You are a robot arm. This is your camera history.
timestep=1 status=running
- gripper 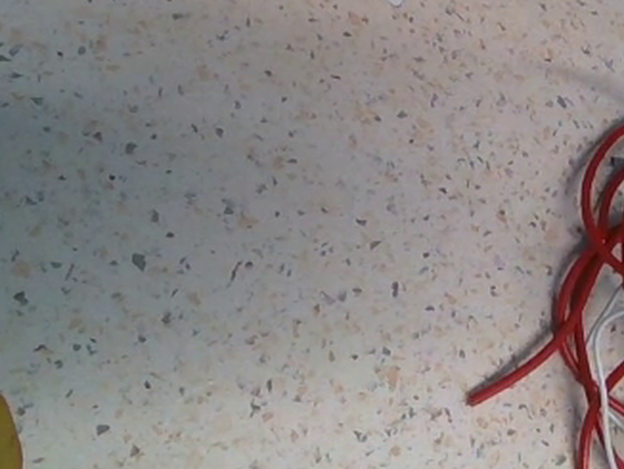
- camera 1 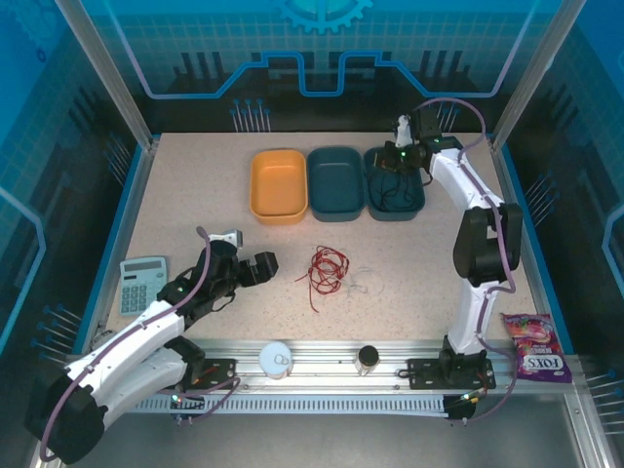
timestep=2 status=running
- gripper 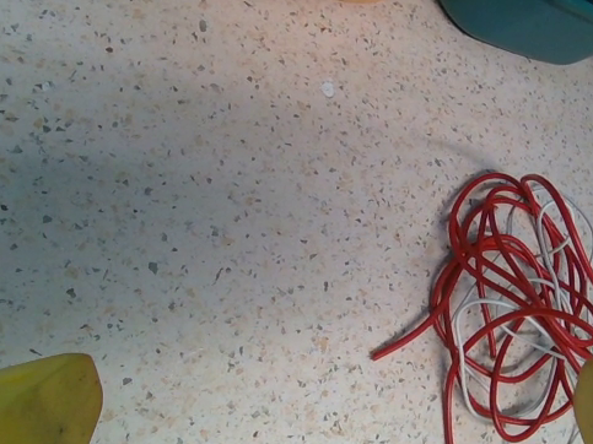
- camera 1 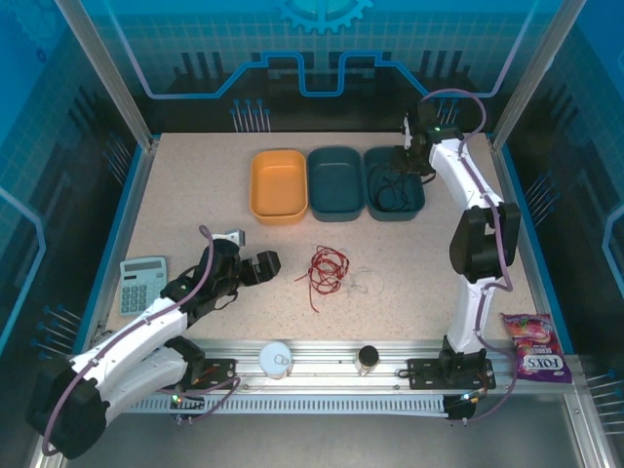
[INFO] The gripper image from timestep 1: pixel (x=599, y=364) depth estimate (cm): 22.8
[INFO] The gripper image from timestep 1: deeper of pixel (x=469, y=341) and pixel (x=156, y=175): pixel (x=469, y=341)
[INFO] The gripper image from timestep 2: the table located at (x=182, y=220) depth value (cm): 18.8
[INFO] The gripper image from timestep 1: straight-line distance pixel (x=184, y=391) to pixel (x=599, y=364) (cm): 12.6
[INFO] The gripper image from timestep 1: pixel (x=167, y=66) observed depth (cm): 20.1
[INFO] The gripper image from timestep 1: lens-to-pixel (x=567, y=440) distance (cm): 23.4
